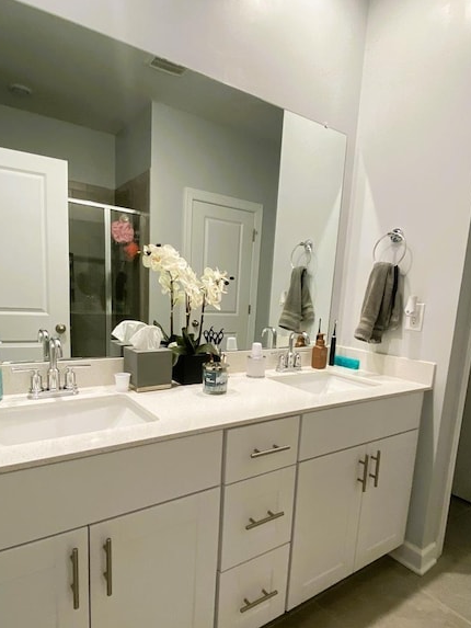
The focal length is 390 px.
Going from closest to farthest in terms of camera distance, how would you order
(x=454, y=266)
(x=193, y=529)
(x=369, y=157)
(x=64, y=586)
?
1. (x=64, y=586)
2. (x=193, y=529)
3. (x=454, y=266)
4. (x=369, y=157)

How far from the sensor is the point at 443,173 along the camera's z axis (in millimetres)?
1730

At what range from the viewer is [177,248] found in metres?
1.62

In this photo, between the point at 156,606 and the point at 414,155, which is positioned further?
the point at 414,155

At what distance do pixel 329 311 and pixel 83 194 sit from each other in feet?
4.29

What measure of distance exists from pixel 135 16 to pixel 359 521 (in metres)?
2.01

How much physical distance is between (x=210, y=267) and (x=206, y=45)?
81 centimetres

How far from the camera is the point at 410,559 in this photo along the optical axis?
1.73 meters

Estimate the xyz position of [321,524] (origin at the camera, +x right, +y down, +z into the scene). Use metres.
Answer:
(0.32, 0.78, 1.36)

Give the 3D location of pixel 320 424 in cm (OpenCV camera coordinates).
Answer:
(29, 39, 131)

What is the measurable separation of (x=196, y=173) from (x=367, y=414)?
1.18 m

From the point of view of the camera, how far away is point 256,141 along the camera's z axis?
182cm

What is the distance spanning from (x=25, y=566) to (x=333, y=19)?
2.38m

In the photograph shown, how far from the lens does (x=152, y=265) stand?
148cm

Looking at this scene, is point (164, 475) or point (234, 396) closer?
point (164, 475)

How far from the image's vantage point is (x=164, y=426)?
39.6 inches

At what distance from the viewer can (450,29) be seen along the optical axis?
5.74 ft

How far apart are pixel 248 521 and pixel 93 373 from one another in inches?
29.2

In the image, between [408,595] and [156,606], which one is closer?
[156,606]

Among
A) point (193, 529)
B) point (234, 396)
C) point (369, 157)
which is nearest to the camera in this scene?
point (193, 529)

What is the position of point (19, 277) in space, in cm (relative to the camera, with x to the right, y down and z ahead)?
(-71, -11, 130)

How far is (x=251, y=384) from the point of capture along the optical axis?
5.20ft

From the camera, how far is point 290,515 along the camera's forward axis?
49.9 inches
